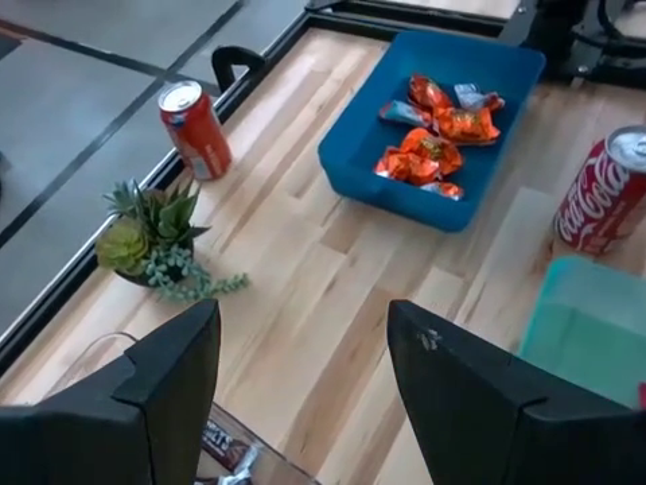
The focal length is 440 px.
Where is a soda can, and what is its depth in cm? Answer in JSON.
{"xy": [190, 120], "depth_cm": 51.9}
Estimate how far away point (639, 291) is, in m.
0.367
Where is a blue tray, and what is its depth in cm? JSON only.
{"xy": [459, 59], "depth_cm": 57.7}
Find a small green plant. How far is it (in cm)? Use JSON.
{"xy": [146, 244], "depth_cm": 47.4}
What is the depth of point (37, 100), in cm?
235.7
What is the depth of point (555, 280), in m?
0.398
